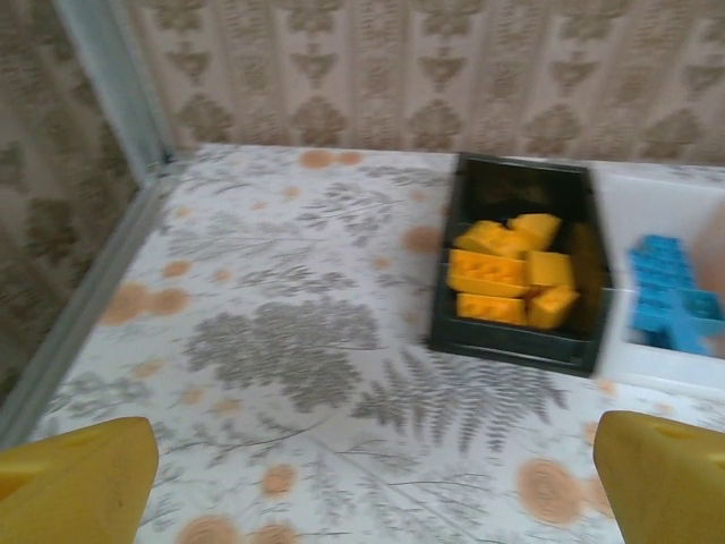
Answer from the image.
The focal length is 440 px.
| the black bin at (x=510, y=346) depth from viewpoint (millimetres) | 316 |
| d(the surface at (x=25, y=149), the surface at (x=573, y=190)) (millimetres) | 489 |
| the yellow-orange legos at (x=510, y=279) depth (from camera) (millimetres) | 375 |
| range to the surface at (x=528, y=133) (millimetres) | 532 |
